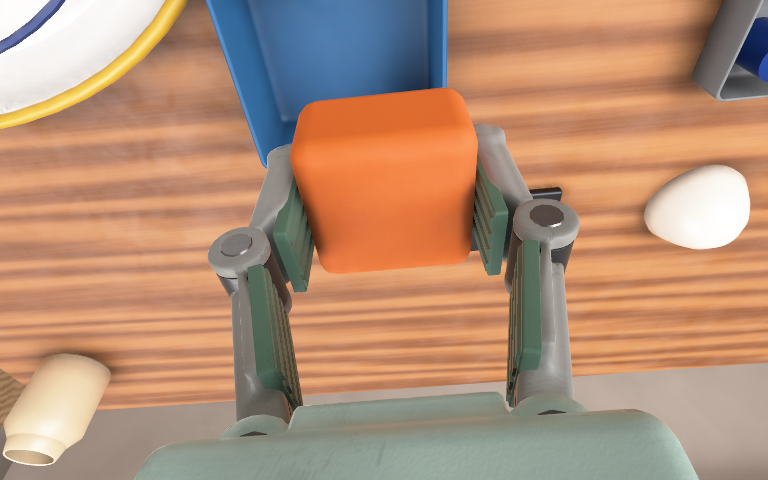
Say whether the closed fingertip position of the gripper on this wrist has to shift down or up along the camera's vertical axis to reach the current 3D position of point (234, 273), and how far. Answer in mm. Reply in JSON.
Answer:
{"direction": "down", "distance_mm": 25}

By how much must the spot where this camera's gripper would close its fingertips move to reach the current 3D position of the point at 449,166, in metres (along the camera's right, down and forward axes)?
(0.015, -0.002, -0.027)

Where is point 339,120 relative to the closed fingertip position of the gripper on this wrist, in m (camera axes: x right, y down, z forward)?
(-0.013, -0.016, -0.022)

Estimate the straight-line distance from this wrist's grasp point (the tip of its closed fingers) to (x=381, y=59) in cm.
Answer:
29.4

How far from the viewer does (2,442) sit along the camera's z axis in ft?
7.190

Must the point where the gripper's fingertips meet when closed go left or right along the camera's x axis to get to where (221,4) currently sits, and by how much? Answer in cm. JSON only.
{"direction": "left", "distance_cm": 11.5}

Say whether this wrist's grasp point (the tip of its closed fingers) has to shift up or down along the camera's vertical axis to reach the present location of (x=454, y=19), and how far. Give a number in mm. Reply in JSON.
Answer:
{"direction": "up", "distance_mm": 178}

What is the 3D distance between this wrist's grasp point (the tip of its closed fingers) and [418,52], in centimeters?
29.5

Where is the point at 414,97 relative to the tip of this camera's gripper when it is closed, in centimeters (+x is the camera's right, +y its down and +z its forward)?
(0.7, -2.4, -1.6)

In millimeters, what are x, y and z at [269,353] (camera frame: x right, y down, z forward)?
(-22, 22, 81)

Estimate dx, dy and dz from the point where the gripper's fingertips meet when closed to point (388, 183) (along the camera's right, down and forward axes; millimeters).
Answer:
(0, 2, -24)

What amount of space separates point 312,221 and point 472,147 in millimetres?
49

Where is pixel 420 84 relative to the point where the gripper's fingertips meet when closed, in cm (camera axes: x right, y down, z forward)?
(3.4, -13.3, 27.0)

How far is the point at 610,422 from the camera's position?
0.053 m

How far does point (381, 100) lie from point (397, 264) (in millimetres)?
50

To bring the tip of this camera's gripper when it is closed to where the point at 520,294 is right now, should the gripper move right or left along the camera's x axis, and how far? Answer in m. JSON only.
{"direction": "right", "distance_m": 0.027}

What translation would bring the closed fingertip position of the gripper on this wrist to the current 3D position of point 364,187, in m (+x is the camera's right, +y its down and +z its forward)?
(-0.007, 0.003, -0.023)

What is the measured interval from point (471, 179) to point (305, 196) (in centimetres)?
4.5

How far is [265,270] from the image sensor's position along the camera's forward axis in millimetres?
100

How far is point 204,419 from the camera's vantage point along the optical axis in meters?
1.987
